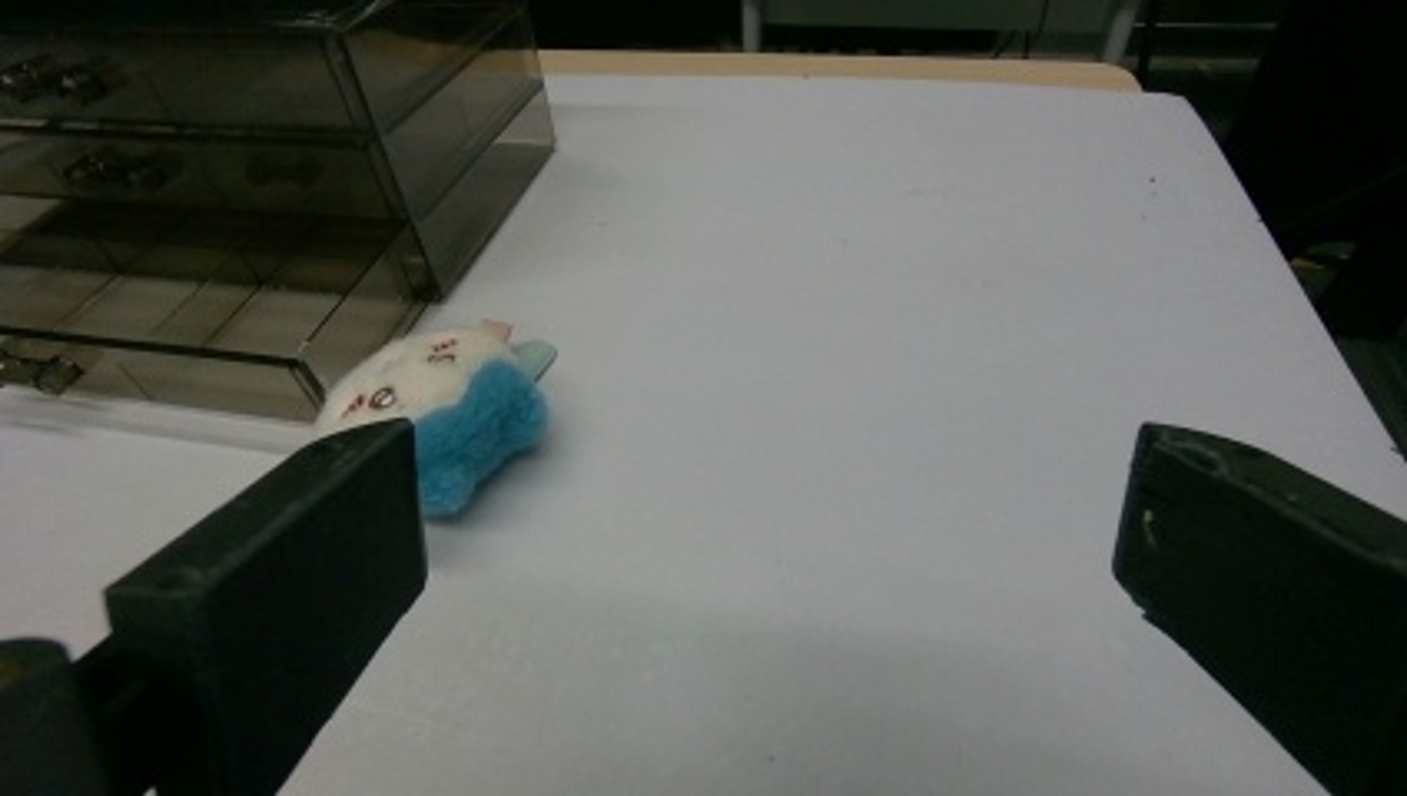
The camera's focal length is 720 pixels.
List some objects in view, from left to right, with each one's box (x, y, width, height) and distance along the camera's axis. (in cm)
1. transparent plastic drawer organizer: [0, 0, 554, 418]; 27.0 cm
2. blue white plush toy: [315, 322, 242, 195]; 19.9 cm

